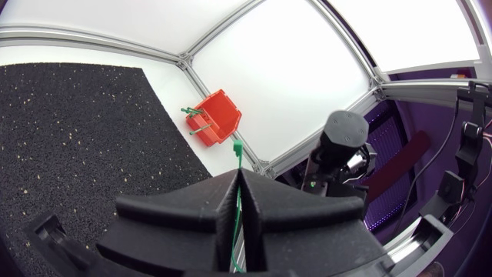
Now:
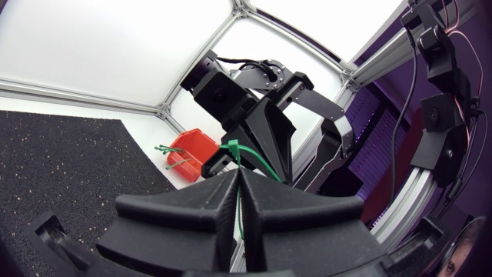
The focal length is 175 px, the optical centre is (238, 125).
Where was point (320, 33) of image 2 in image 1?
[367, 35]
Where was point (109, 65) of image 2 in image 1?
[139, 7]
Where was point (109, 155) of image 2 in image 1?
[130, 113]
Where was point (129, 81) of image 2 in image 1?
[157, 25]
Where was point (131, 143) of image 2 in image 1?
[153, 98]
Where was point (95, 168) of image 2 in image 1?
[115, 132]
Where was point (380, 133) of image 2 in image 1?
[379, 136]
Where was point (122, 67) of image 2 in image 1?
[153, 10]
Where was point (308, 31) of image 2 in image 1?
[356, 28]
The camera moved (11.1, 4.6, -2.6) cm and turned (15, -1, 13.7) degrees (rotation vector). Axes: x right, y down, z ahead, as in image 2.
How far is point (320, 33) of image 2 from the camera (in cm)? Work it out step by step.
Same point in image 1: (367, 35)
Lens distortion: too large to triangulate
Depth by eye ≈ 63.2 cm
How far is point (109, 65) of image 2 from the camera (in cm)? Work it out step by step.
Same point in image 1: (139, 7)
Lens distortion: too large to triangulate
Depth by eye ≈ 49.1 cm
